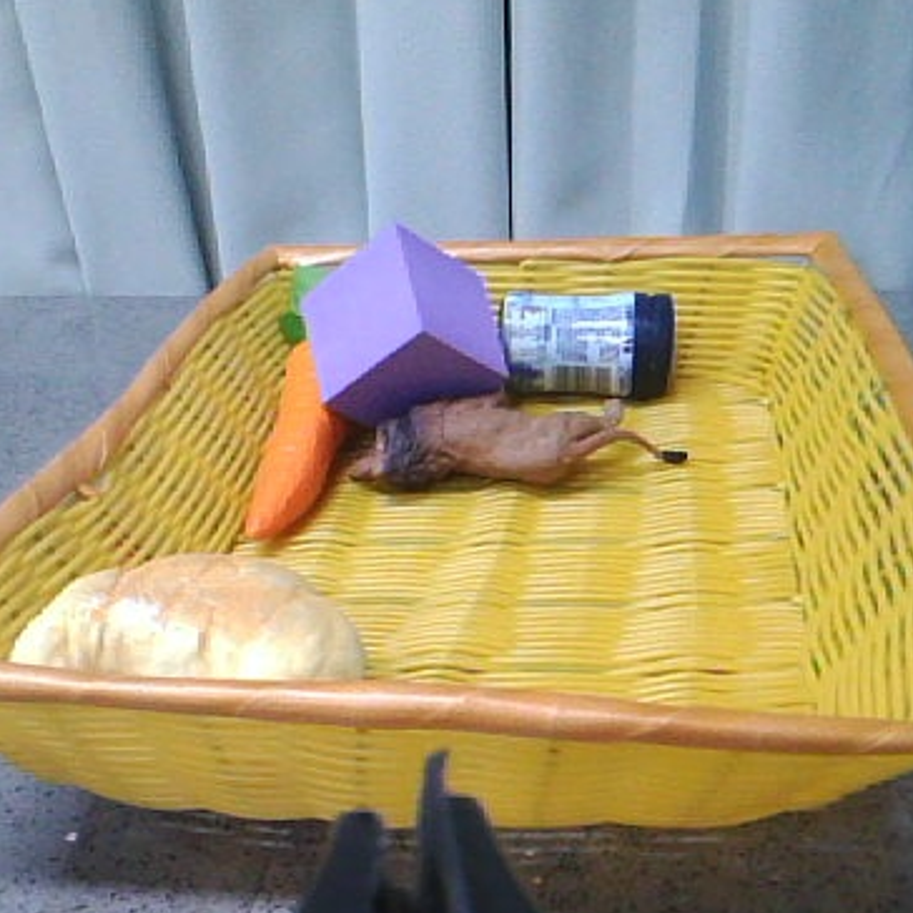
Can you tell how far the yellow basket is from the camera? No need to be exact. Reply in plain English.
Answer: In camera coordinates, the yellow basket has a depth of 412 mm.
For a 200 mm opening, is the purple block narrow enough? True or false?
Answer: True
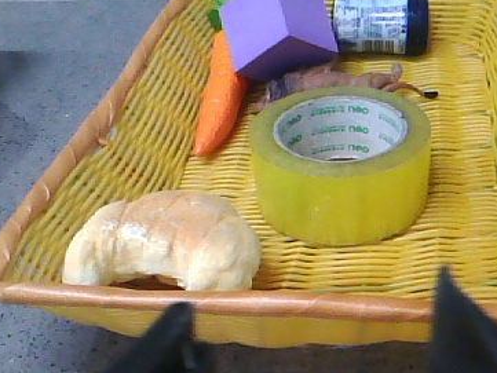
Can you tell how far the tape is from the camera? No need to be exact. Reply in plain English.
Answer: In camera coordinates, the tape has a depth of 372 mm.
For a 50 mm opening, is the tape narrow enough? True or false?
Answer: False
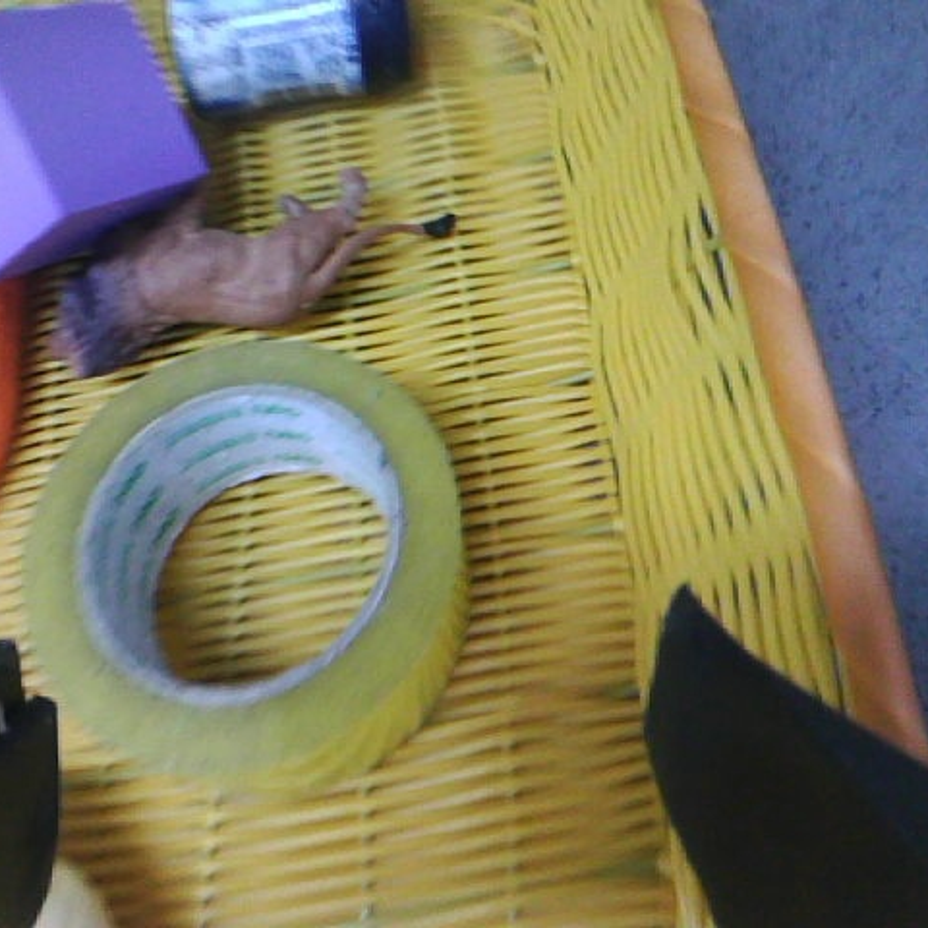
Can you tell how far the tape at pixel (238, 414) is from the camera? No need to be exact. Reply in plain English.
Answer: In camera coordinates, the tape at pixel (238, 414) has a depth of 263 mm.
